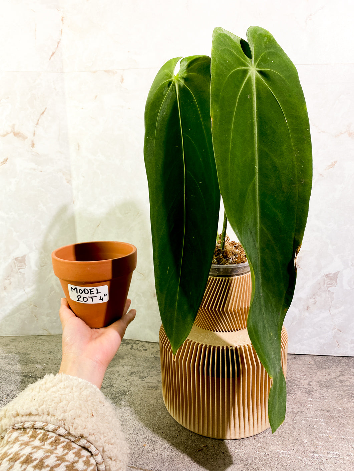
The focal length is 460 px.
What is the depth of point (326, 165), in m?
0.884
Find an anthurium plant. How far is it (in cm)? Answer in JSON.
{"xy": [251, 179], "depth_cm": 52.9}
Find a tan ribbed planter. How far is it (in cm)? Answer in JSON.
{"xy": [219, 365], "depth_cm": 68.8}
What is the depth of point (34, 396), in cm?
56.0
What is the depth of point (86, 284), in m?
0.673
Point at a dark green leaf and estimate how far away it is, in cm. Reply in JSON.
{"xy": [262, 179], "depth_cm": 53.4}
